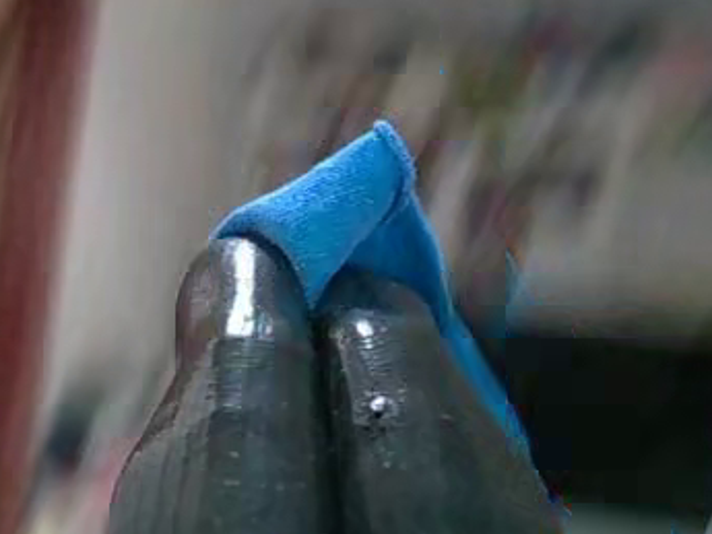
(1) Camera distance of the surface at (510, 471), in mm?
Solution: Measured from the camera, the surface at (510, 471) is 63 millimetres away.
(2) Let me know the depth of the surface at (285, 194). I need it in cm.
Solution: The depth of the surface at (285, 194) is 9.4 centimetres.
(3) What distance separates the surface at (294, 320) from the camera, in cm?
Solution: The surface at (294, 320) lies at roughly 7.7 centimetres from the camera.
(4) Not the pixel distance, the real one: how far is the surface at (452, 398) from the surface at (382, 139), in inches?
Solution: Going straight from the surface at (452, 398) to the surface at (382, 139) covers 1.7 inches.
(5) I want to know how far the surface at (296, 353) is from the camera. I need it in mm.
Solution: Seen from the camera, the surface at (296, 353) lies at a depth of 73 millimetres.
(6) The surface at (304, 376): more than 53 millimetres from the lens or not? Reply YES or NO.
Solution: YES
